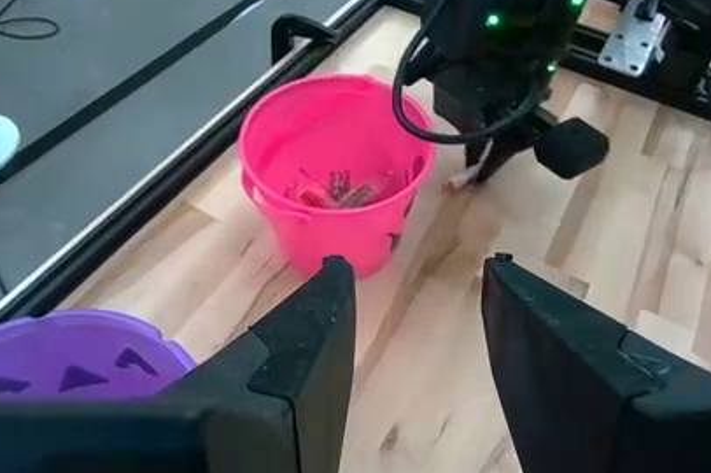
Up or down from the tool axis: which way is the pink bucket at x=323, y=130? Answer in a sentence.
Move the gripper down.

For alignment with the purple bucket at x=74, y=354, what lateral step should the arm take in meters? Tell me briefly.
About 0.178 m to the left, I think.

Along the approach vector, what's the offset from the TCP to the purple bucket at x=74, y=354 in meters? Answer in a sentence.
The purple bucket at x=74, y=354 is 0.170 m ahead.

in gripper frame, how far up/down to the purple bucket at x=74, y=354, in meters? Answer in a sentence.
It's 0.146 m down in the gripper's frame.

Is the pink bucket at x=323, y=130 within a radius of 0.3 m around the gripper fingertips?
nope

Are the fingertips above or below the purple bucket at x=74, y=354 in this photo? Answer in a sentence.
The fingertips appear above the purple bucket at x=74, y=354 in the photo.

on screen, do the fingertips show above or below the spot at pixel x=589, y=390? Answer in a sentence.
In the photo, the fingertips are above the spot at pixel x=589, y=390.

